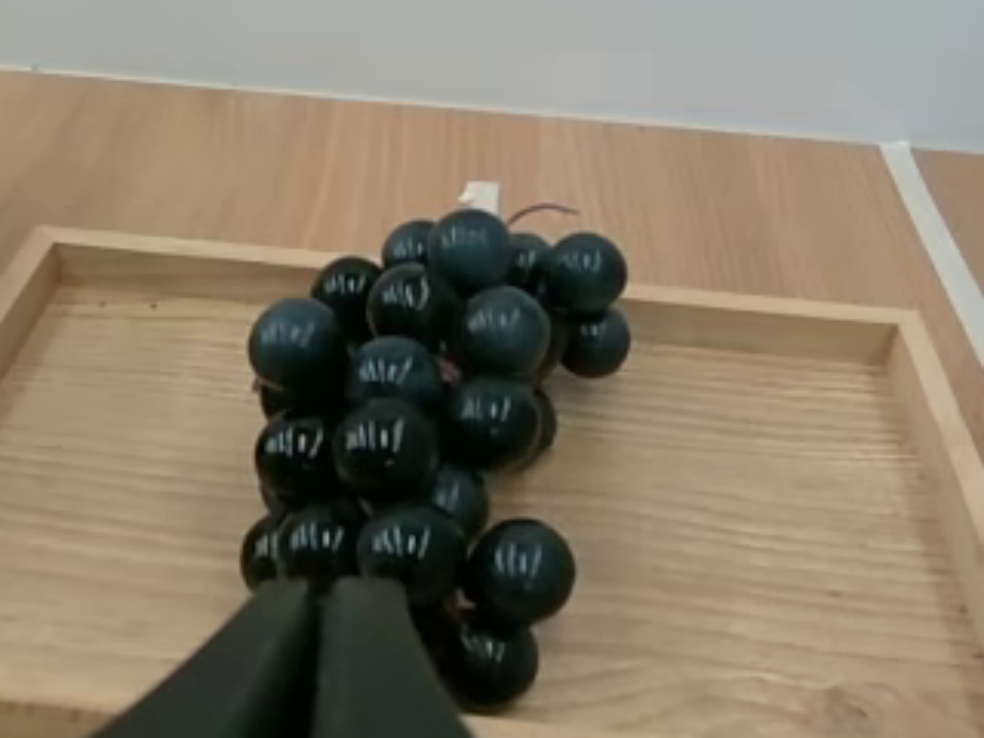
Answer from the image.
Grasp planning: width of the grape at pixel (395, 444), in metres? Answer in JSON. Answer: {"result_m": 0.021}
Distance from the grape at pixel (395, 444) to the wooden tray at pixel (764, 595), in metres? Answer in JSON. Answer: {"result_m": 0.101}
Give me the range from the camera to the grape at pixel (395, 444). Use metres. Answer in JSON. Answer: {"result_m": 0.233}
